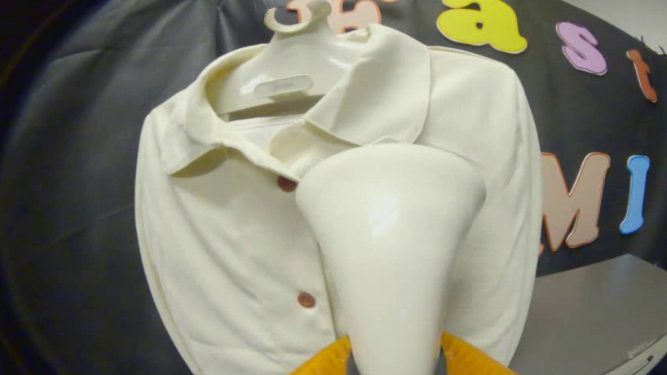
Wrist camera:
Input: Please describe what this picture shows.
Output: A cream collared garment with a pale hanger in its neck is seen against a black backdrop with colourful letters, while a flared white object stands in front of it between the orange fingers of a gripper.
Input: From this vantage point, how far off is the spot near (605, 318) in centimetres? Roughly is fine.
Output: 19 cm
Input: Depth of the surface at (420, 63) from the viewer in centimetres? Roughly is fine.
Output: 19 cm
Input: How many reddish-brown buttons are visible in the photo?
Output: Two buttons
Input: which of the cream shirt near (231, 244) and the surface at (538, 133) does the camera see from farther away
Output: the surface at (538, 133)
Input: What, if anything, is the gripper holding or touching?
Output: A smooth, flared white object
